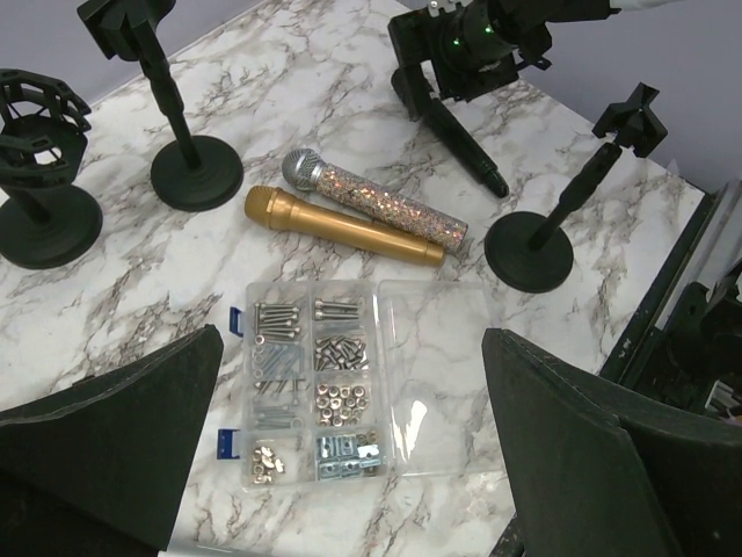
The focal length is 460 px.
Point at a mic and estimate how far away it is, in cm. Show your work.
Location: (307, 173)
Edges: (284, 160), (461, 243)
Apparent size = sqrt((461 - 284)^2 + (243 - 160)^2) = 195 px
Actual size: about 22.9 cm
Distance from the camera = focal length * actual size / apparent size = 460 * 22.9 / 195 = 54.0 cm
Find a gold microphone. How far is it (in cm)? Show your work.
Location: (271, 208)
Edges: (247, 198), (436, 265)
Apparent size = sqrt((436 - 247)^2 + (265 - 198)^2) = 201 px
Actual size: about 22.9 cm
Distance from the camera = focal length * actual size / apparent size = 460 * 22.9 / 201 = 52.4 cm
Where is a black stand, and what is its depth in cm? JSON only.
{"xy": [197, 171], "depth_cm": 54.8}
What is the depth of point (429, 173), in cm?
60.5
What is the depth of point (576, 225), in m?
0.593
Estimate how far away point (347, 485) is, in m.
0.433
